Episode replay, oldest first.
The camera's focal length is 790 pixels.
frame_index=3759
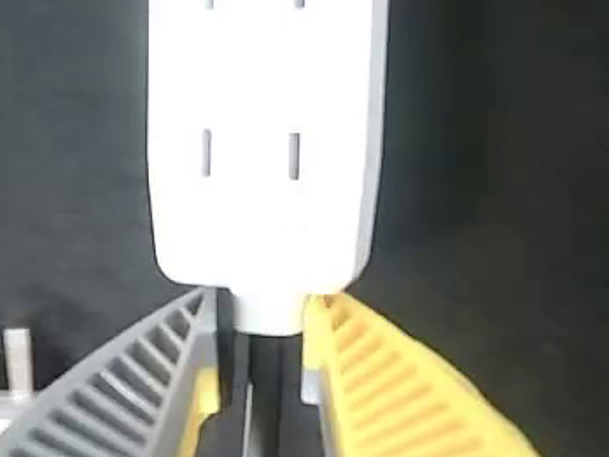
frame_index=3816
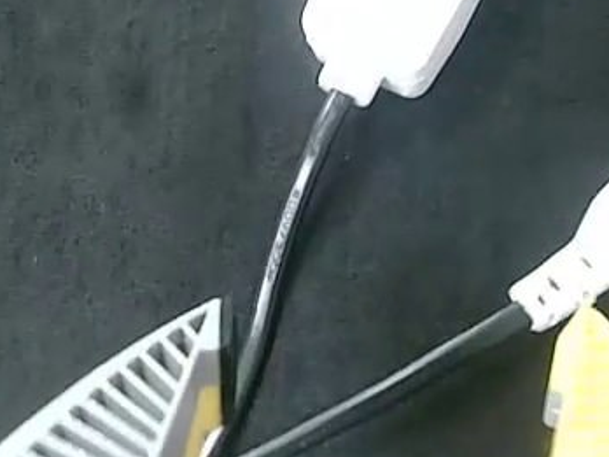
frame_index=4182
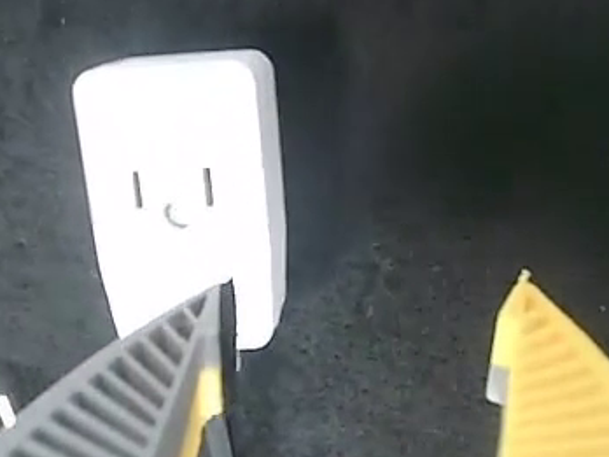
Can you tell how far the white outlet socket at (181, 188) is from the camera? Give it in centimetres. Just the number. 13.2
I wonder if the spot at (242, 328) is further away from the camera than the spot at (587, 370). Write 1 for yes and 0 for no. 1
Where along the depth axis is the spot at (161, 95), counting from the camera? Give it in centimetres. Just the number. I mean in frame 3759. 10.3
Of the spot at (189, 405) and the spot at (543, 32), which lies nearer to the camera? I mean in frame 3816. spot at (189, 405)
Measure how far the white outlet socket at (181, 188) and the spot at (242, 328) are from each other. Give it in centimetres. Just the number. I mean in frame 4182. 2.7
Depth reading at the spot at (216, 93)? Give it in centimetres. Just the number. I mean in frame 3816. 18.0
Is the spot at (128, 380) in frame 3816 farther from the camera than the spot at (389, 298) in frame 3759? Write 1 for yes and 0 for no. 0
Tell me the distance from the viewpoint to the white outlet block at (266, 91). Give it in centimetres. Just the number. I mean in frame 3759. 10.1
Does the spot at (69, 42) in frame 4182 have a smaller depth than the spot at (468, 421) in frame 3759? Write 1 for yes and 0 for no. 0
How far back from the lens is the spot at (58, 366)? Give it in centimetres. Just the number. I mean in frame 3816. 17.5
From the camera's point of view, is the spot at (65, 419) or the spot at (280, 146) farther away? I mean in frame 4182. spot at (280, 146)
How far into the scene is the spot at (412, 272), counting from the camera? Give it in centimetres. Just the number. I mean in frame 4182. 15.2
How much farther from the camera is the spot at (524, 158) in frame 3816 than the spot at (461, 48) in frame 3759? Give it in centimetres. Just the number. 4.1
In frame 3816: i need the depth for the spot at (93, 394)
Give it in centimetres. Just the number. 10.1
